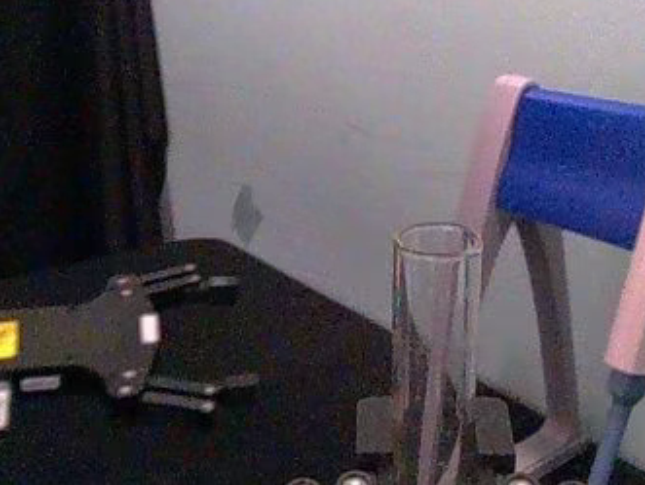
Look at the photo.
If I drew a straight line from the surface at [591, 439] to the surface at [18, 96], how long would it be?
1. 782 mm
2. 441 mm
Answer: 1
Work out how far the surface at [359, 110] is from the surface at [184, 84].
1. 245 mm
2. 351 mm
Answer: 2
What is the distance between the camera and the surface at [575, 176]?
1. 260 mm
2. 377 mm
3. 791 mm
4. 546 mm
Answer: 2
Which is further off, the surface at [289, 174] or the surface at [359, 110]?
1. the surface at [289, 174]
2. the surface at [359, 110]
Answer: 1
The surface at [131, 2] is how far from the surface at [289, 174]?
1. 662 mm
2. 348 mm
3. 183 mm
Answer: 2
